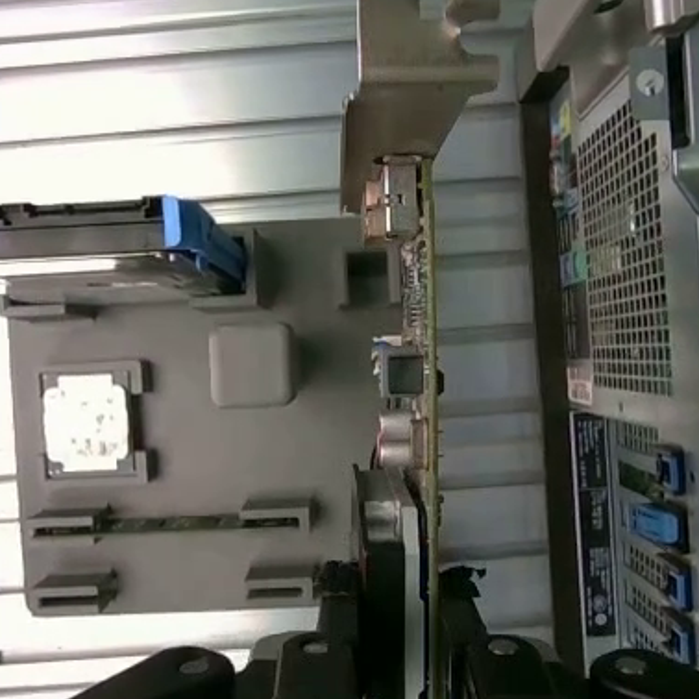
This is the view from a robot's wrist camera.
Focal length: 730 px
In a nearest-first ordering of the metal bracket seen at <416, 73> and the white processor chip seen at <87, 422> by distance from the camera, would placing the white processor chip seen at <87, 422> first be wrong or correct? Answer: wrong
If the white processor chip seen at <87, 422> were pushed directly away from the metal bracket, would it move to the right or left in the image? Answer: left
If the arm must approach the metal bracket from the side without crossing over the white processor chip seen at <87, 422> in the image, should it come from the right or left? Answer: right
Sweeping upward from the bottom border of the picture, would the metal bracket be reached before the white processor chip seen at <87, 422>? Answer: no
Pulled directly away from the camera, would the metal bracket lead the way ahead of the white processor chip seen at <87, 422>? Answer: no
Reading the image line by line, starting at the top like a page of text, which of the metal bracket or the white processor chip seen at <87, 422> comes earlier? Answer: the metal bracket
